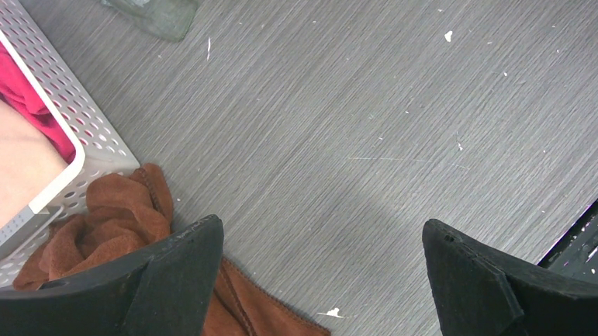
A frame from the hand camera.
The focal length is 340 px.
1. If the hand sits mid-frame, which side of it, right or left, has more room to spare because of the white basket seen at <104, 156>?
Right.
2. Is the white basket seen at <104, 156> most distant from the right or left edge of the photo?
Right.
